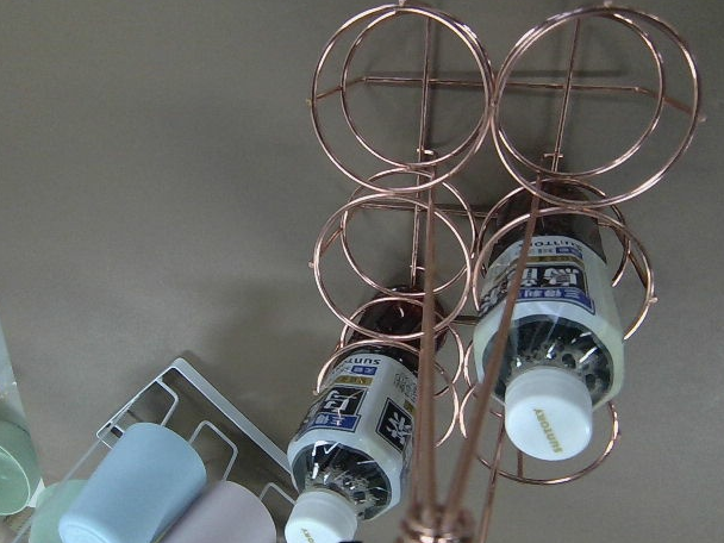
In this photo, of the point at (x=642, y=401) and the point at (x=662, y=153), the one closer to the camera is the point at (x=662, y=153).
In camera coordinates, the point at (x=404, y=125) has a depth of 14.9 in.
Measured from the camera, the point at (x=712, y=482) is 17.5 in away.
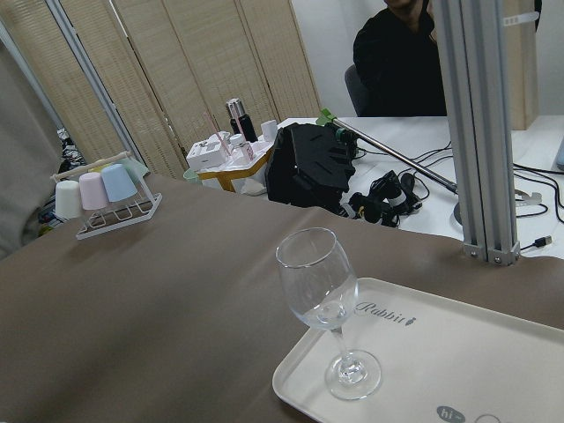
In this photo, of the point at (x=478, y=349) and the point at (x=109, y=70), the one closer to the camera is the point at (x=478, y=349).
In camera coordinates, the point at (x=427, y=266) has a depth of 23.9 in.
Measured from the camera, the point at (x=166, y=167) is 76.3 in away.
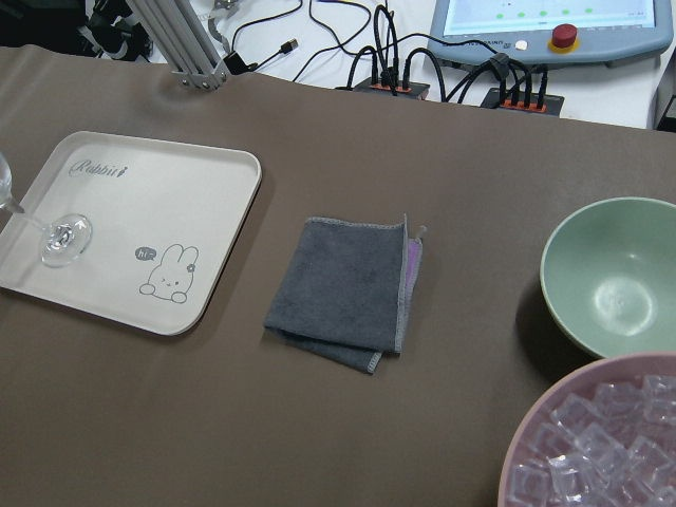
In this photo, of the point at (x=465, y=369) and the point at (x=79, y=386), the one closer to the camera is the point at (x=465, y=369).
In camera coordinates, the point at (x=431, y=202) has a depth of 19.0 in.
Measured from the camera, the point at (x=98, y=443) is 17.9 in away.
